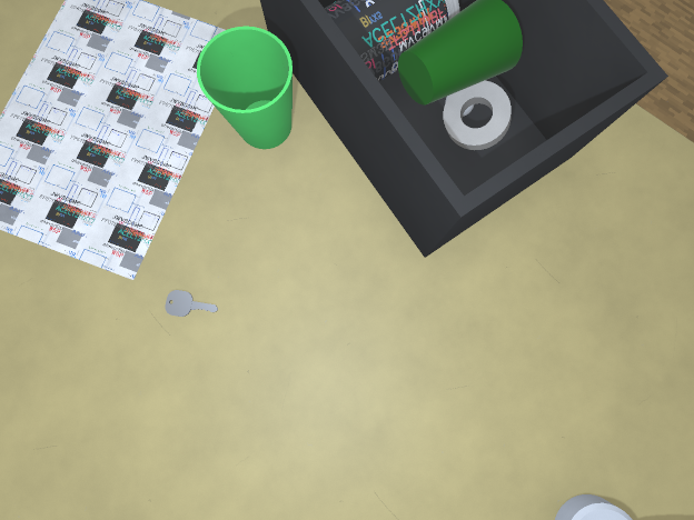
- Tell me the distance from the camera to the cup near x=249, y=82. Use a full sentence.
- The cup near x=249, y=82 sits 51.4 cm from the camera.
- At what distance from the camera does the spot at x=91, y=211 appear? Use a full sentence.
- The spot at x=91, y=211 lies at roughly 53.0 cm from the camera.
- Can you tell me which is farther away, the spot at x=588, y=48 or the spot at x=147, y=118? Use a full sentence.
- Of the pair the spot at x=588, y=48 and the spot at x=147, y=118, the one farther out is the spot at x=147, y=118.
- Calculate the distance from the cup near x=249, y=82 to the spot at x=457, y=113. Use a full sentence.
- Between the cup near x=249, y=82 and the spot at x=457, y=113, the distance is 21.6 cm.
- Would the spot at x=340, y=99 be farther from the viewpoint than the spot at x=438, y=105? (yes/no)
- no
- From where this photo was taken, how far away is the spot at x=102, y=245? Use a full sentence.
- The estimated depth of the spot at x=102, y=245 from the camera is 52.4 cm.
